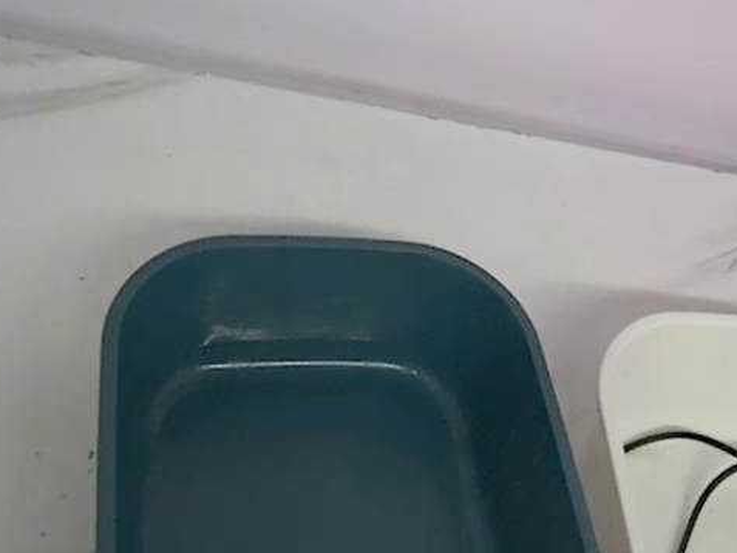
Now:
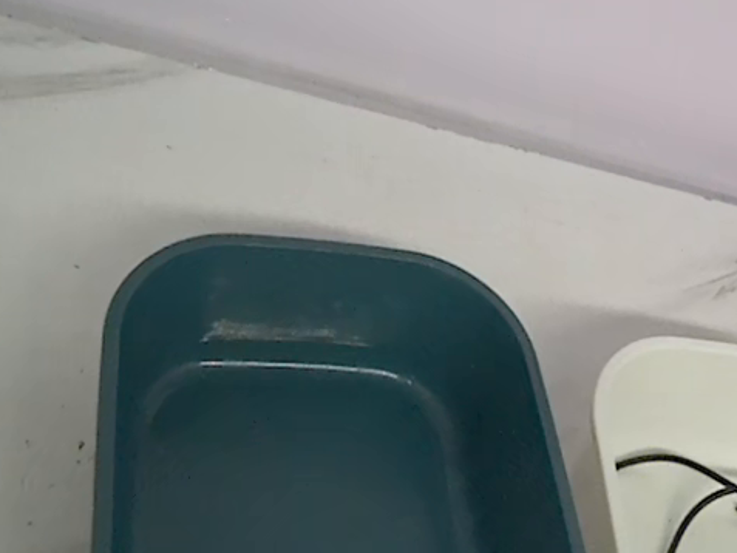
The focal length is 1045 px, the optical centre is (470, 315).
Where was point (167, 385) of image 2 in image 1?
[173, 390]
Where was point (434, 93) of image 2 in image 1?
[434, 83]
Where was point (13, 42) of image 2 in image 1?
[11, 61]
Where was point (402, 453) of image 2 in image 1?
[411, 444]
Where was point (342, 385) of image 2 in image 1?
[349, 380]
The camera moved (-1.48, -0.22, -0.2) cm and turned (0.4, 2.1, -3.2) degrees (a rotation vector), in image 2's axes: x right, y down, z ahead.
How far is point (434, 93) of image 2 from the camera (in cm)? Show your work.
Match in image 1: (434, 83)
Lens distortion: small, but non-square pixels can throw off triangulation
Depth ≈ 59.9 cm
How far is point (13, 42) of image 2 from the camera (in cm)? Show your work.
Match in image 1: (11, 61)
Lens distortion: small, but non-square pixels can throw off triangulation
Depth ≈ 50.9 cm
